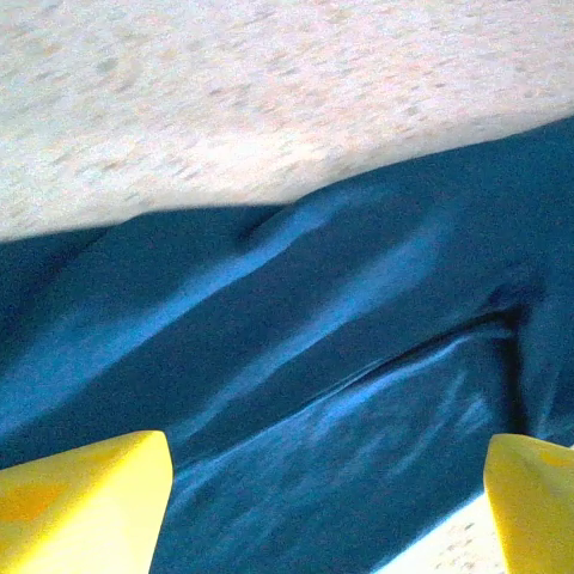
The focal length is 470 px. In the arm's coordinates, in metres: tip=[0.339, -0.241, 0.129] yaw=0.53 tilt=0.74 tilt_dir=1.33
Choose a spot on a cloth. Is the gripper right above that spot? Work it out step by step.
Cloth: at (329, 352)
Going straight down, the gripper lands at: (183, 379)
Error right in the image ≈ 0.068 m
Error up in the image ≈ 0.007 m
Image right, in the arm's axes = (cos(yaw), sin(yaw)) = (cos(0.53), sin(0.53)) = (0.863, 0.506)
Image up, in the arm's axes = (-sin(yaw), cos(yaw)) = (-0.506, 0.863)
Move = error right * image right + error up * image up = 0.068 * (0.863, 0.506) + 0.007 * (-0.506, 0.863) = (0.055, 0.040) m
New position = tip + move = (0.339, -0.241) + (0.055, 0.040) = (0.394, -0.201) m
Distance to move = sqrt(0.055^2 + 0.040^2) = 0.068 m
Lined up (within 0.02 m)? 0.068 >= 0.02, so no
